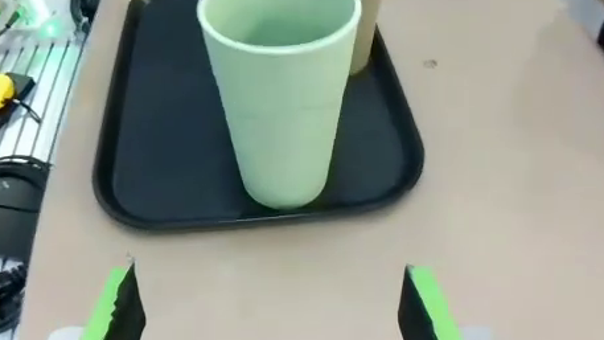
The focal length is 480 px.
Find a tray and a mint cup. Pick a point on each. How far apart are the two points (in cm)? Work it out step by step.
Tray: at (165, 167), depth ≈ 38.2 cm
Mint cup: at (279, 21), depth ≈ 30.2 cm
Gap in the image plane ≈ 13.2 cm
Depth gap = 38.2 - 30.2 = 8.0 cm
Straight-line distance = √(gap in the image plane² + depth gap²) = √(13.2² + 8.0²) = 15.4 cm
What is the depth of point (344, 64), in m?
0.248
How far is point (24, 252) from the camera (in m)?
0.487
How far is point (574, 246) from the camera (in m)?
0.313
